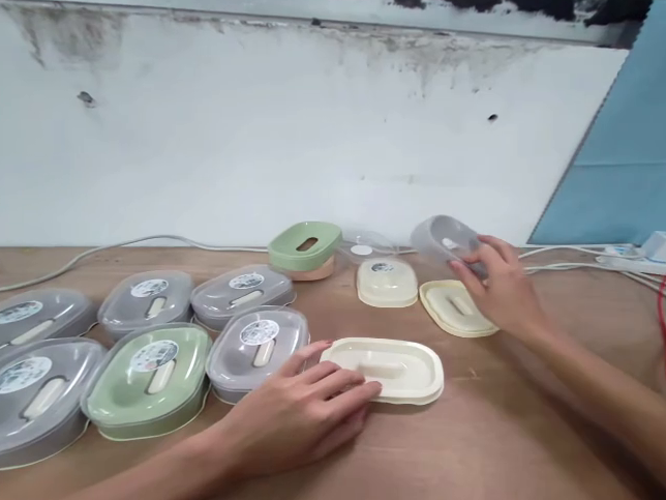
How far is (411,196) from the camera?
57.4 centimetres

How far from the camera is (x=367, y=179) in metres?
0.556

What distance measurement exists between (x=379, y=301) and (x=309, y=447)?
26.1 cm

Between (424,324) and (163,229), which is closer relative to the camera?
(424,324)

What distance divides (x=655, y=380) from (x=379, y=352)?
32.2 cm

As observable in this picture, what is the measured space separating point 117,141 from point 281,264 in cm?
33.6

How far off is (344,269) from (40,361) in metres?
0.384

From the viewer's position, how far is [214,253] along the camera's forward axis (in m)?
0.621

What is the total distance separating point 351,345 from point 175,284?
27.1cm

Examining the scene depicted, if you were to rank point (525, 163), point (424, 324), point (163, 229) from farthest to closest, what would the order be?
point (163, 229) > point (525, 163) > point (424, 324)

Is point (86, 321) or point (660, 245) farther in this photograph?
point (660, 245)

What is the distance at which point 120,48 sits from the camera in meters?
0.451

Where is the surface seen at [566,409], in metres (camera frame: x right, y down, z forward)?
(0.233, 0.210, 0.296)

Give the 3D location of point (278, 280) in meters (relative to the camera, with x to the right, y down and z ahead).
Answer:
(-0.075, 0.059, 0.471)

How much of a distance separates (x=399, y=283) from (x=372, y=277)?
0.042m

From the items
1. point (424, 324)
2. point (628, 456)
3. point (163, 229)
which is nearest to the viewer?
point (628, 456)

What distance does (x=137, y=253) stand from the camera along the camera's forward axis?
24.83 inches

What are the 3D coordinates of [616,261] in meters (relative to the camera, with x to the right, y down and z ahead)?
(0.528, 0.028, 0.566)

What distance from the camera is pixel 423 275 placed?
0.624m

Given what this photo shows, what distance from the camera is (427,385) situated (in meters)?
0.320

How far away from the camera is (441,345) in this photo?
38.8 cm

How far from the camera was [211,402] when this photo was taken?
0.331 metres
